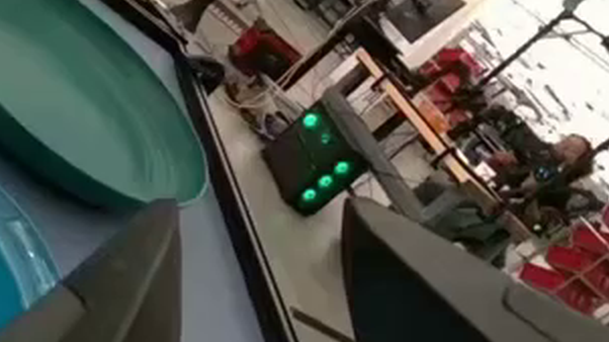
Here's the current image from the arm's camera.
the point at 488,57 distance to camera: 3.9 m
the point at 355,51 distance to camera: 3.8 m
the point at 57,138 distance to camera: 0.4 m
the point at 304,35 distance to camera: 4.0 m
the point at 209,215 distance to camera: 0.5 m
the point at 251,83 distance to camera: 4.1 m
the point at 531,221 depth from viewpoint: 3.4 m
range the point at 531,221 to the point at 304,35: 1.6 m
